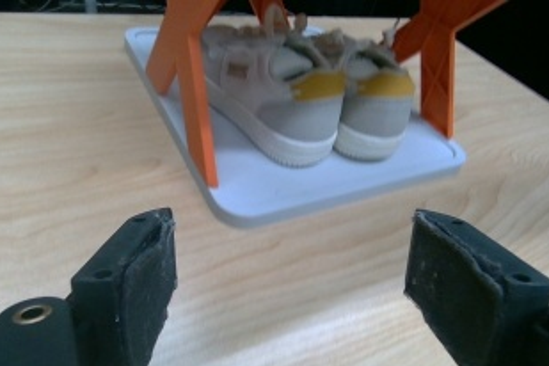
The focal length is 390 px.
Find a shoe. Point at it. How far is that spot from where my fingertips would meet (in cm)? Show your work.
Where the fingertips would meet: at (288, 239), depth ~ 11.4 cm
Shoe: at (276, 84), depth ~ 25.8 cm
Forward = object depth - fingertip depth = 25.8 - 11.4 = 14.4 cm
Right of the fingertips ~ 0.4 cm
Down from the fingertips ~ -9.4 cm
Total distance = sqrt(forward**2 + right**2 + down**2) = sqrt(14.4**2 + 0.4**2 + (-9.4)**2) = 17.2 cm
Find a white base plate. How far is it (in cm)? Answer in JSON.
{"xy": [267, 192], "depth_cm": 26.5}
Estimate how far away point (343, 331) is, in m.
0.215
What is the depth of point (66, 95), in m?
0.305
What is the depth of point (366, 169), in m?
0.305
